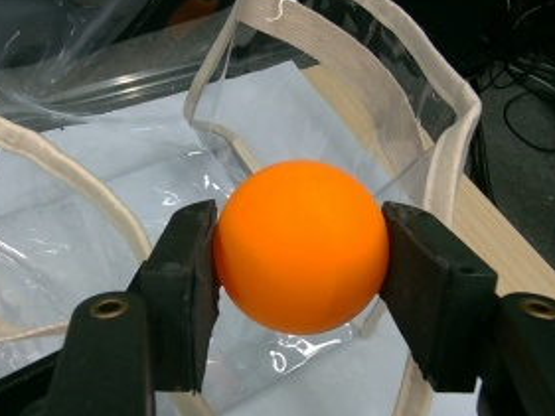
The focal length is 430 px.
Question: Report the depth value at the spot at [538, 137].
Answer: approx. 145.4 centimeters

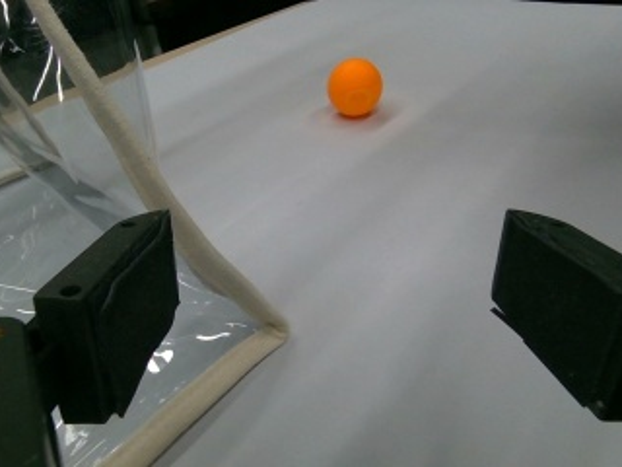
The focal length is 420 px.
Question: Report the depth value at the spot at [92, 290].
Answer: approx. 6.8 centimeters

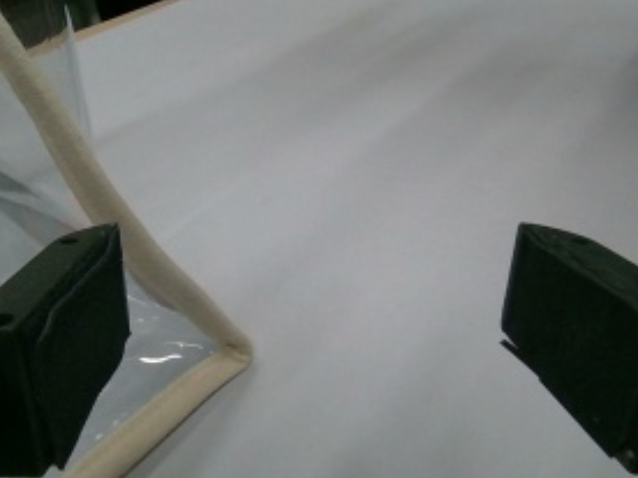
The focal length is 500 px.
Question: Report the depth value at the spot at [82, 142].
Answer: approx. 12.0 centimeters

